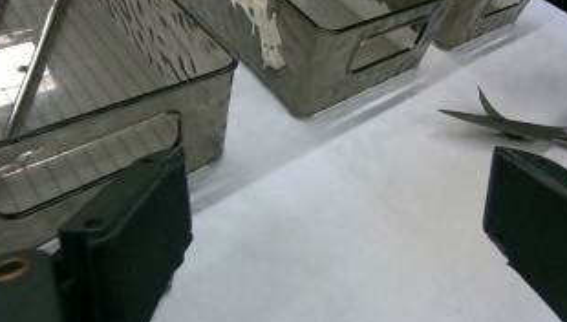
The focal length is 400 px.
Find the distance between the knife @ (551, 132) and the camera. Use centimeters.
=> Around 31.0 cm.
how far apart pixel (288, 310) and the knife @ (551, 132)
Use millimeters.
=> Approximately 260 mm.
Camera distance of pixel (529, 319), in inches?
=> It's 8.6 in away.
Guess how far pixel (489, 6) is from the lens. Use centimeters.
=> 36.3 cm.
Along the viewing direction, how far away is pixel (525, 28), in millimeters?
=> Depth: 442 mm.
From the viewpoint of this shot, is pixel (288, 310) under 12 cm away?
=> no
